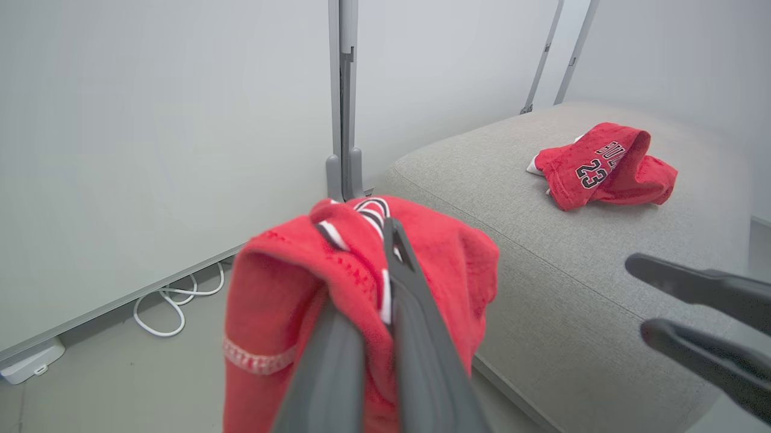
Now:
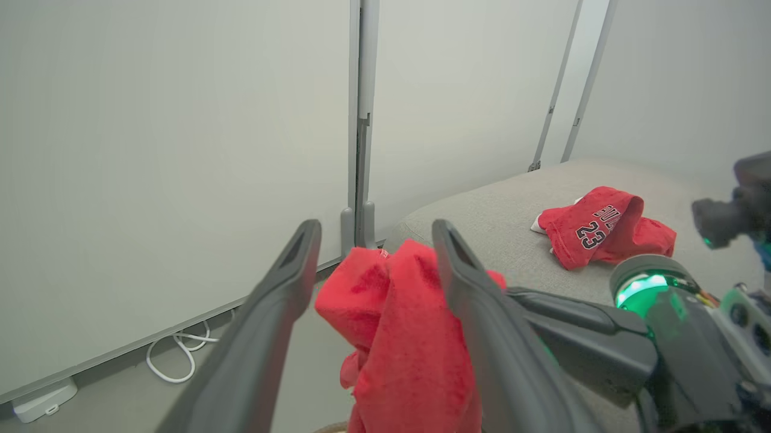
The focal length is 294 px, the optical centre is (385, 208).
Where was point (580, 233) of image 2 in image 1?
[581, 172]
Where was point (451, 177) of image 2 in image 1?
[441, 122]
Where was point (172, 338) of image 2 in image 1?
[158, 293]
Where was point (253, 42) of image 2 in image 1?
out of view
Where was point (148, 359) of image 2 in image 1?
[135, 315]
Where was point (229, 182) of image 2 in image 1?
[199, 127]
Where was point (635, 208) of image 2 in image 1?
[641, 145]
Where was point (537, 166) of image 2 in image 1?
[529, 109]
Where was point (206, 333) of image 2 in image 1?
[193, 287]
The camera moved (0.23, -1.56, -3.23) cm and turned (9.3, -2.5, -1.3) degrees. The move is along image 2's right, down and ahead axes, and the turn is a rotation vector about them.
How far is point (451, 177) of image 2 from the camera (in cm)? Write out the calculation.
Match in image 1: (441, 122)
Lens distortion: small
Corrected for the turn = (441, 122) rotated by (-9.3, 2.5, 1.3) degrees = (454, 173)
Parallax in y = 173 - 177 = -4 px, too small to triangulate
Depth: about 112.6 cm
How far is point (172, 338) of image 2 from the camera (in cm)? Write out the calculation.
Match in image 1: (158, 293)
Lens distortion: small
Corrected for the turn = (158, 293) rotated by (-9.3, 2.5, 1.3) degrees = (163, 339)
Parallax in x = 163 - 172 = -9 px, too small to triangulate
Depth: about 70.1 cm
